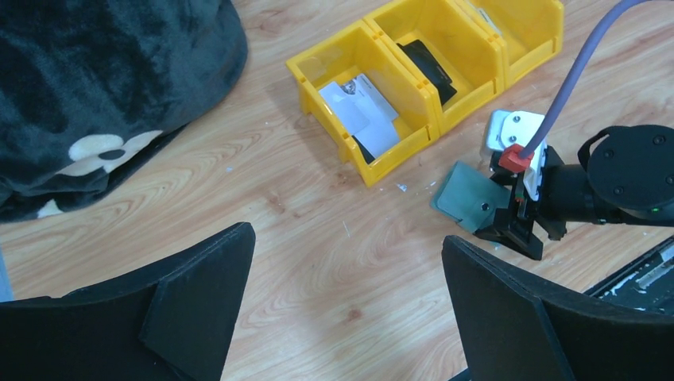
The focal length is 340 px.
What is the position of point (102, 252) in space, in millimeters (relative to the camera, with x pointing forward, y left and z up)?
(418, 295, -72)

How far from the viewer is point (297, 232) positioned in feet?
1.426

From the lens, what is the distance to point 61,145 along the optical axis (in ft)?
1.074

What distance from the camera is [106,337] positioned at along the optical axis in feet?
0.218

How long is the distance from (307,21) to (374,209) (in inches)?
12.35

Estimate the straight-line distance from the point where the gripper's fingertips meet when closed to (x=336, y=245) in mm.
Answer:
286

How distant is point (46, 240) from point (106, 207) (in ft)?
0.256

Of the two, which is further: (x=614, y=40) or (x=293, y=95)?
(x=614, y=40)

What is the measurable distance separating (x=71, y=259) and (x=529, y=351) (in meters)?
0.505

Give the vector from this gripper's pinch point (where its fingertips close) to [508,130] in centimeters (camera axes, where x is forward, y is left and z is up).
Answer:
(14.0, -14.1, 7.2)

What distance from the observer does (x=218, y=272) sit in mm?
122

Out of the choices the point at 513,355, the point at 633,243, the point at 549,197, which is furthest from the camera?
the point at 633,243

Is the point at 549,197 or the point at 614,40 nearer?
the point at 549,197

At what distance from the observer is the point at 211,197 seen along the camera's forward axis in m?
0.443

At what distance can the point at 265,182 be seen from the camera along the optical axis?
1.482ft

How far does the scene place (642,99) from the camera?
1.681 feet

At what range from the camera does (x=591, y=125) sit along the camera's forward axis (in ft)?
1.626

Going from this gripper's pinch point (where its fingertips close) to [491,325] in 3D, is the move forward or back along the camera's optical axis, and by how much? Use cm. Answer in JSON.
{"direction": "back", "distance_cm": 4.9}

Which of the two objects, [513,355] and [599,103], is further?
[599,103]

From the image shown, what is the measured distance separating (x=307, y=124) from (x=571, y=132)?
379mm

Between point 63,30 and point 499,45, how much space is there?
454mm

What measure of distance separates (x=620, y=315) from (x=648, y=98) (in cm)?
63.0

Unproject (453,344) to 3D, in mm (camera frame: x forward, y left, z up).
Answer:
(403, -130, -177)

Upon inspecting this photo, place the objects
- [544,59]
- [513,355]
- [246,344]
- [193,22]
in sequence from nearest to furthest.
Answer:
1. [513,355]
2. [193,22]
3. [246,344]
4. [544,59]

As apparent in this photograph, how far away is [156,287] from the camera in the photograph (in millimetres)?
85

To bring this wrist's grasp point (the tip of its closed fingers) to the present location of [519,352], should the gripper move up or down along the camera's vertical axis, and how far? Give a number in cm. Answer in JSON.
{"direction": "down", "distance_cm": 2.1}

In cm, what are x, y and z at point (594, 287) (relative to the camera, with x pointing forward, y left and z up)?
(42.9, -31.9, -11.9)
